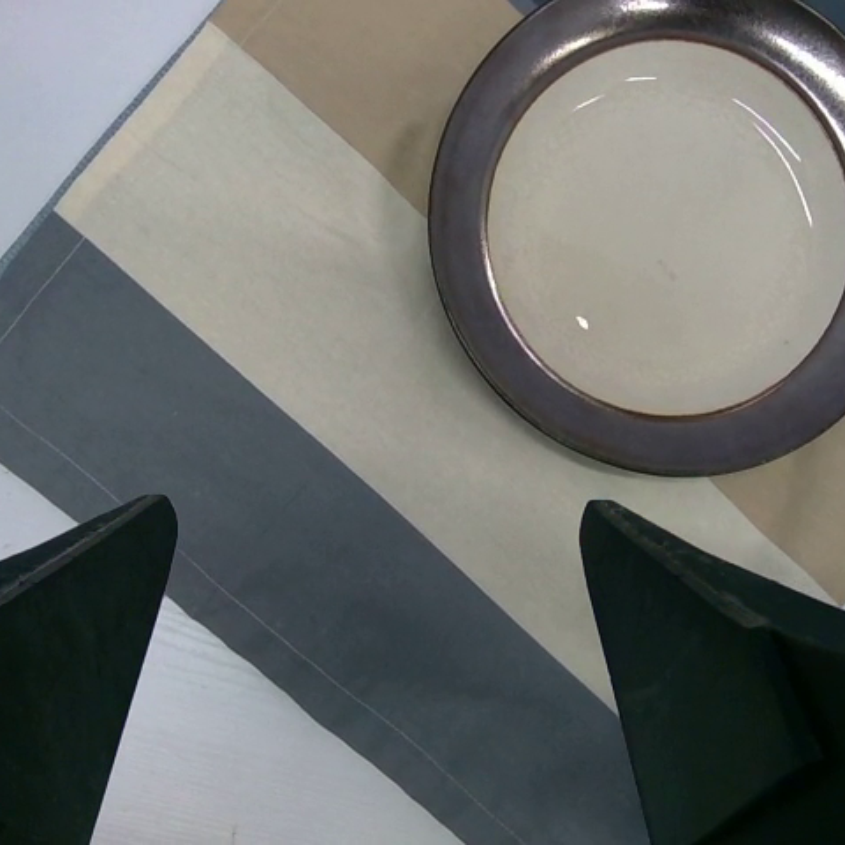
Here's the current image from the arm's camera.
The gripper's remaining advance to be level with the plate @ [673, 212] is 19.8 centimetres.
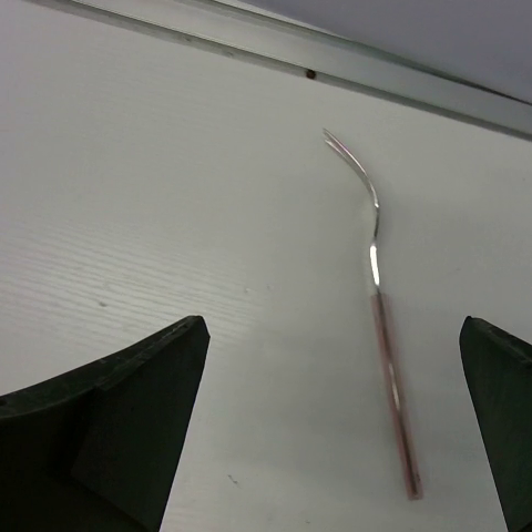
The gripper's remaining advance to be level with the fork @ [375, 278] is 8.2 centimetres.
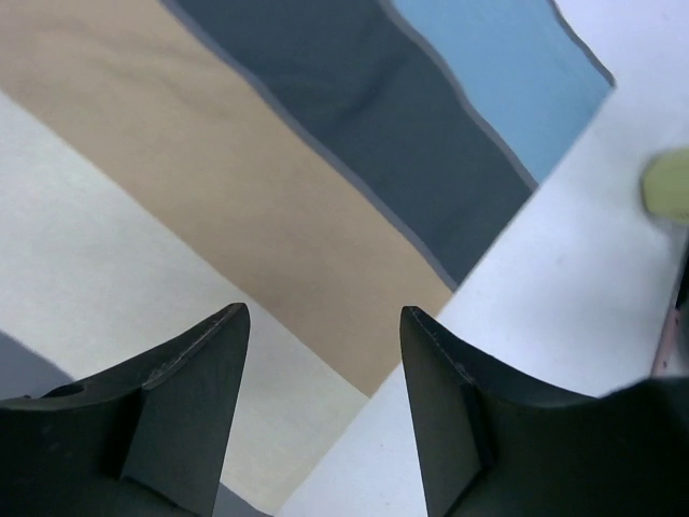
The gripper's remaining advance to be level with the placemat @ [269, 184] is 13.8 centimetres.
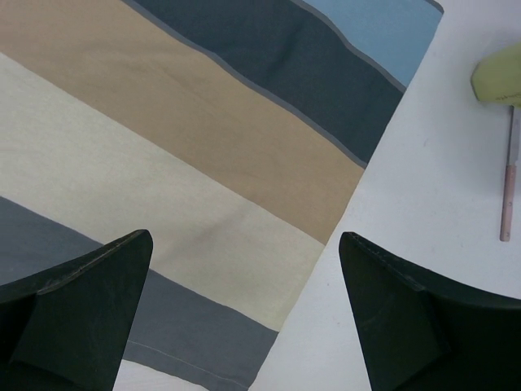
The gripper's remaining advance to be level with the mug @ [498, 74] is 29.3 centimetres.
